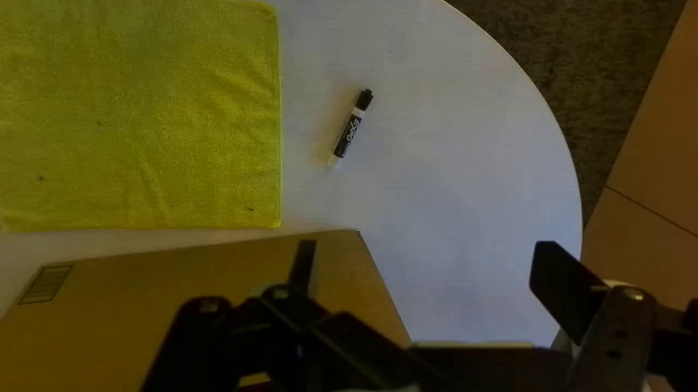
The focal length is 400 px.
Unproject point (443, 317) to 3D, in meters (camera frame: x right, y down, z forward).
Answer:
(0.190, 0.245, 0.818)

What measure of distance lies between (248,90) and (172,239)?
0.857ft

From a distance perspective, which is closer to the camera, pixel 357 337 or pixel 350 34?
pixel 357 337

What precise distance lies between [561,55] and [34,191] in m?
1.353

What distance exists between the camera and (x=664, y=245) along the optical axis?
48.94 inches

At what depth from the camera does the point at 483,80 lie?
0.589 meters

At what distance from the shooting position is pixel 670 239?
1.224m

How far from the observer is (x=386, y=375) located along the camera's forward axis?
0.077m

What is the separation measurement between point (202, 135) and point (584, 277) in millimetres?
509

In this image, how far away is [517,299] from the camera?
2.762ft

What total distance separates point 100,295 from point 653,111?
155.6 cm

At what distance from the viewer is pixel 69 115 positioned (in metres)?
0.495

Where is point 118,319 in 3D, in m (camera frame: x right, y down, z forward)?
(-0.277, 0.146, 0.479)

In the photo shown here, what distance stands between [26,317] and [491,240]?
0.705 metres

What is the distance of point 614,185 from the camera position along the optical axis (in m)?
1.422

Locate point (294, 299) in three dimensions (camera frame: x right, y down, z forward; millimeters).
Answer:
(-16, 29, 112)

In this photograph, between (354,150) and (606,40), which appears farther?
(606,40)

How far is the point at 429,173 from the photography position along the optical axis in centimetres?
64.9

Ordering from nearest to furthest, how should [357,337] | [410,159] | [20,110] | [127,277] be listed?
1. [357,337]
2. [20,110]
3. [127,277]
4. [410,159]

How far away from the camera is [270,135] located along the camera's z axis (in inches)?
22.15

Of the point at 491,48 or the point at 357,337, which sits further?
the point at 491,48

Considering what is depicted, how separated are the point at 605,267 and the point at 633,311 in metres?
1.612

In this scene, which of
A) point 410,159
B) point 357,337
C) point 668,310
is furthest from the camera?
point 410,159
